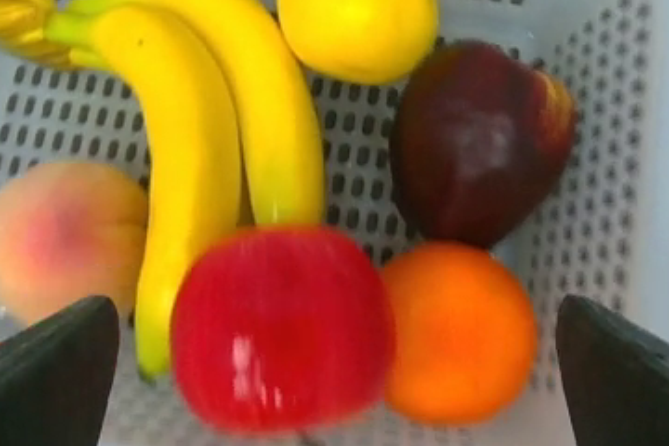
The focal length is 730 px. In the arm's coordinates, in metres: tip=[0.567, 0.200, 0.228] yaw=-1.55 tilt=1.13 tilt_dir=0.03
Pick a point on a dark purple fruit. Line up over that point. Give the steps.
Dark purple fruit: pixel (476, 140)
Going straight down, the gripper lands at: (347, 345)
Offset right in the image: about 0.049 m
Offset up in the image: about 0.083 m
Image right, in the arm's axes = (cos(yaw), sin(yaw)) = (cos(-1.55), sin(-1.55)) = (0.021, -1.000)
Image up, in the arm's axes = (-sin(yaw), cos(yaw)) = (1.000, 0.021)
Move = offset right * image right + offset up * image up = 0.049 * (0.021, -1.000) + 0.083 * (1.000, 0.021) = (0.084, -0.047) m
Goal = tip + move = (0.567, 0.200) + (0.084, -0.047) = (0.651, 0.153) m
Distance to move = sqrt(0.084^2 + (-0.047)^2) = 0.096 m
Already lined up (within 0.02 m)? 0.096 >= 0.02, so no
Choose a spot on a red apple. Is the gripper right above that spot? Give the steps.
Red apple: pixel (281, 326)
Going straight down, the gripper lands at: (347, 345)
Offset right in the image: about -0.021 m
Offset up in the image: about 0.006 m
Image right, in the arm's axes = (cos(yaw), sin(yaw)) = (cos(-1.55), sin(-1.55)) = (0.021, -1.000)
Image up, in the arm's axes = (-sin(yaw), cos(yaw)) = (1.000, 0.021)
Move = offset right * image right + offset up * image up = -0.021 * (0.021, -1.000) + 0.006 * (1.000, 0.021) = (0.006, 0.021) m
Goal = tip + move = (0.567, 0.200) + (0.006, 0.021) = (0.573, 0.221) m
Distance to move = sqrt(0.006^2 + 0.021^2) = 0.022 m
Lined up (within 0.02 m)? 0.022 >= 0.02, so no
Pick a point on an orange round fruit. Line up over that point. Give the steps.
Orange round fruit: pixel (458, 333)
Going straight down, the gripper lands at: (347, 345)
Offset right in the image: about 0.040 m
Offset up in the image: about 0.009 m
Image right, in the arm's axes = (cos(yaw), sin(yaw)) = (cos(-1.55), sin(-1.55)) = (0.021, -1.000)
Image up, in the arm's axes = (-sin(yaw), cos(yaw)) = (1.000, 0.021)
Move = offset right * image right + offset up * image up = 0.040 * (0.021, -1.000) + 0.009 * (1.000, 0.021) = (0.010, -0.040) m
Goal = tip + move = (0.567, 0.200) + (0.010, -0.040) = (0.577, 0.160) m
Distance to move = sqrt(0.010^2 + (-0.040)^2) = 0.041 m
Already lined up (within 0.02 m)? 0.041 >= 0.02, so no
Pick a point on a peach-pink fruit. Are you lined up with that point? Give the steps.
Peach-pink fruit: pixel (58, 236)
Going straight down, the gripper lands at: (347, 345)
Offset right in the image: about -0.114 m
Offset up in the image: about 0.045 m
Image right, in the arm's axes = (cos(yaw), sin(yaw)) = (cos(-1.55), sin(-1.55)) = (0.021, -1.000)
Image up, in the arm's axes = (-sin(yaw), cos(yaw)) = (1.000, 0.021)
Move = offset right * image right + offset up * image up = -0.114 * (0.021, -1.000) + 0.045 * (1.000, 0.021) = (0.043, 0.115) m
Goal = tip + move = (0.567, 0.200) + (0.043, 0.115) = (0.610, 0.315) m
Distance to move = sqrt(0.043^2 + 0.115^2) = 0.123 m
Lined up (within 0.02 m)? 0.123 >= 0.02, so no
